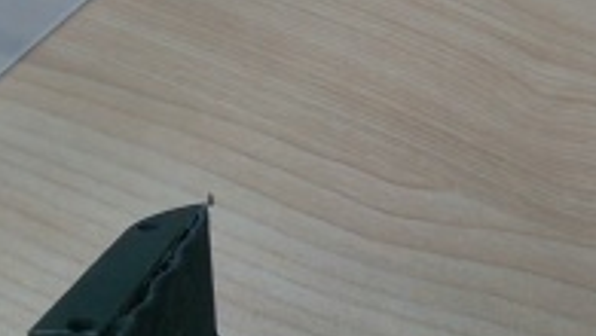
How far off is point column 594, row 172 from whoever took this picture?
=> 176 mm
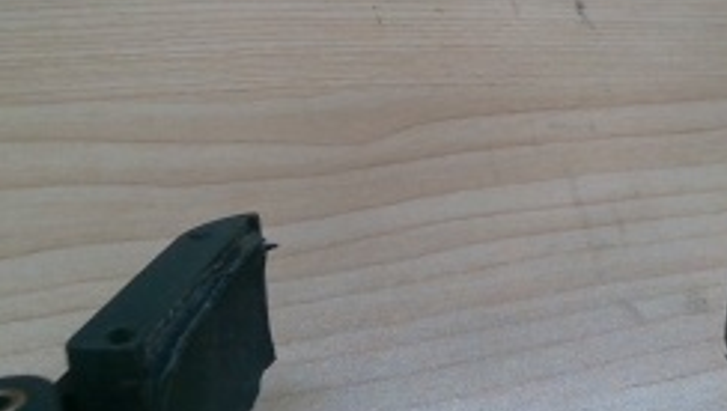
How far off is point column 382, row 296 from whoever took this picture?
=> 143 mm
